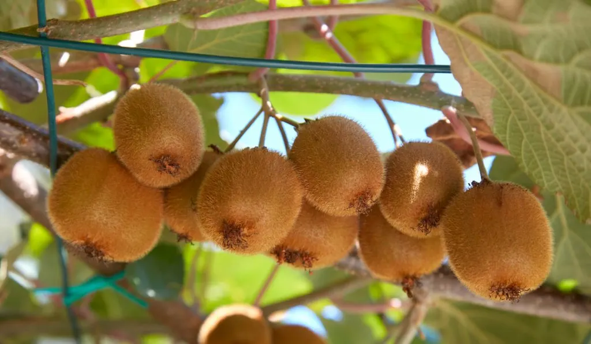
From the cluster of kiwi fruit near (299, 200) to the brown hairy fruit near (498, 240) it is 3.8 inches.
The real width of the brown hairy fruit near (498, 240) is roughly 2.0 inches.
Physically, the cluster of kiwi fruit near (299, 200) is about 9.6 inches in length.
